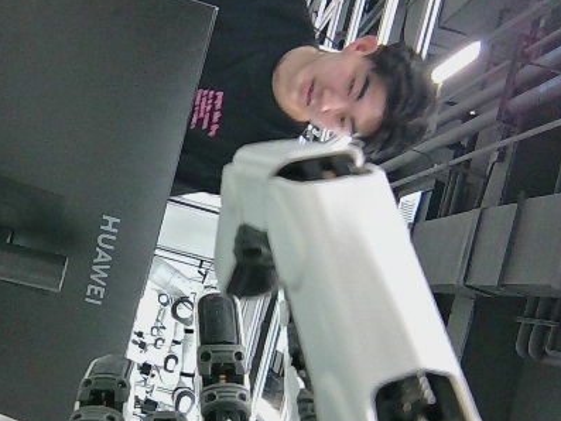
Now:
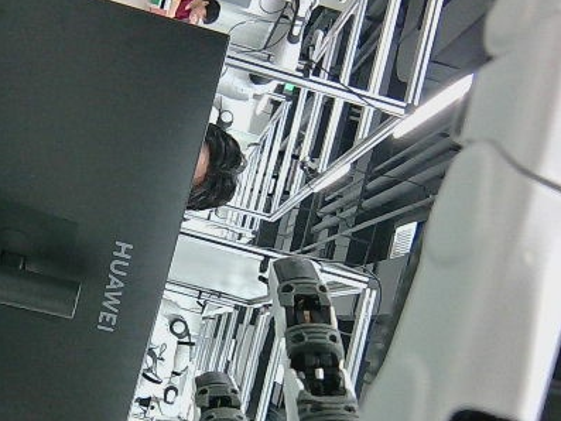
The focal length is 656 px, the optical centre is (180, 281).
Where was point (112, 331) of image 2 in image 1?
[100, 304]
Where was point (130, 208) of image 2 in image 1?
[117, 182]
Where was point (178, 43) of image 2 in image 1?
[164, 15]
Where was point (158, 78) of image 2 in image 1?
[144, 51]
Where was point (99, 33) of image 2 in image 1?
[84, 4]
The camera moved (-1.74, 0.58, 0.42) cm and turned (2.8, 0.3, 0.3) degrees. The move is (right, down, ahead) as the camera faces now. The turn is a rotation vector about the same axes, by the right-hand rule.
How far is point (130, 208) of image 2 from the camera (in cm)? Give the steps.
Match in image 1: (117, 182)
Lens distortion: small
Corrected for the turn = (117, 182) rotated by (-2.8, -0.3, -0.3) degrees = (113, 215)
Parallax in x = 113 - 130 = -17 px
Pixels from centre = 113 - 180 = -67 px
Depth = (focal length × move right - pixels from centre × move ahead) / parallax = (656 × (-1.74) - (-67) × 0.42) / (-17) = (-1141.44 - (-28.14)) / (-17) = -1113.3 / (-17) = 65.5 cm
